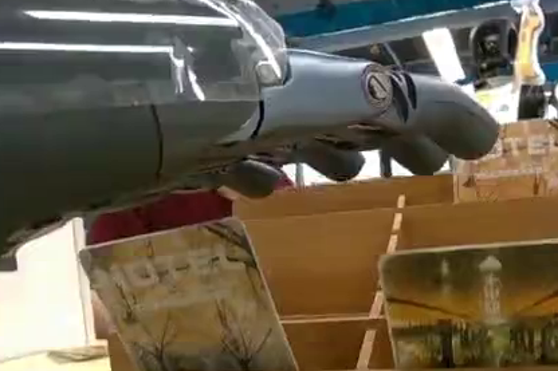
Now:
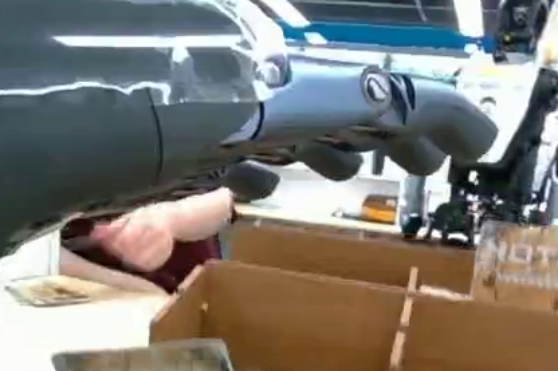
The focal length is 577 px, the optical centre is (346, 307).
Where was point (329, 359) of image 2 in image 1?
[339, 290]
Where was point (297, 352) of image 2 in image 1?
[309, 290]
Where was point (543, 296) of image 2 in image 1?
[522, 185]
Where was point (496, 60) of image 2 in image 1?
[478, 87]
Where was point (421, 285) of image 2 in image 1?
[410, 205]
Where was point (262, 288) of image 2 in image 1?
[267, 237]
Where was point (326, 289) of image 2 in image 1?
[324, 224]
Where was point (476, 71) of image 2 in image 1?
hidden
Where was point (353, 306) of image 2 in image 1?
[351, 233]
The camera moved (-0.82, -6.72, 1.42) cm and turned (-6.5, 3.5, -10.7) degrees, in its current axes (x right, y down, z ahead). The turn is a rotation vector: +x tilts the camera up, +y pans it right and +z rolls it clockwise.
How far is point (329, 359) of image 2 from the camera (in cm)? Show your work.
In image 1: (339, 290)
Lens distortion: small
Without the rotation = (339, 290) rotated by (6.5, -3.5, 10.7) degrees = (313, 220)
Disparity in y = 220 - 359 = -139 px
Pixels from centre = 220 - 307 = -87 px
Depth = (focal length * move down - pixels from centre * move ahead) / disparity = (577 * (-6.72) - (-87) * 1.42) / (-139) = (-3877.44 - (-123.54)) / (-139) = -3753.9 / (-139) = 27.0 cm
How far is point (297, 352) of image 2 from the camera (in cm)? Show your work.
In image 1: (309, 290)
Lens distortion: small
Without the rotation = (309, 290) rotated by (6.5, -3.5, 10.7) degrees = (283, 214)
Disparity in y = 214 - 352 = -138 px
Pixels from centre = 214 - 307 = -93 px
Depth = (focal length * move down - pixels from centre * move ahead) / disparity = (577 * (-6.72) - (-93) * 1.42) / (-138) = (-3877.44 - (-132.06)) / (-138) = -3745.38 / (-138) = 27.1 cm
